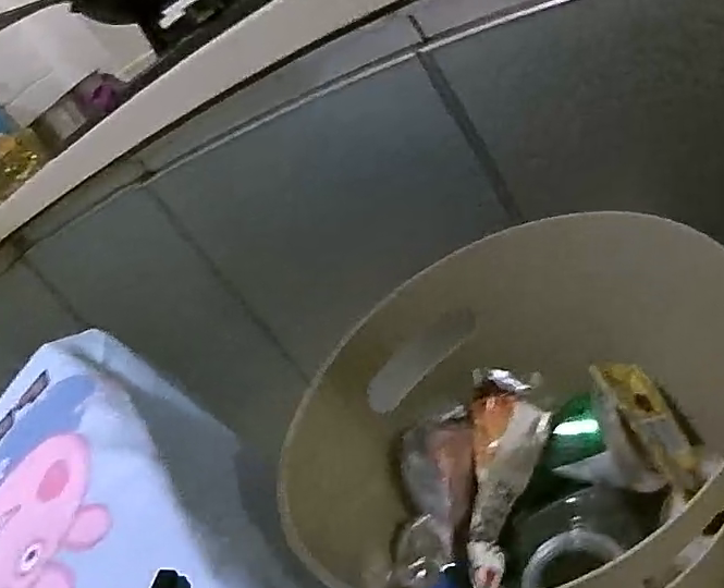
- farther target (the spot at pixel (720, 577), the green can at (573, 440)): the green can at (573, 440)
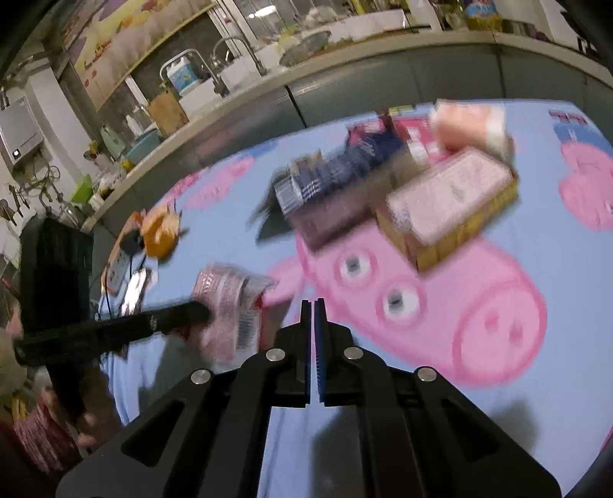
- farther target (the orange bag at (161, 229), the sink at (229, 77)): the sink
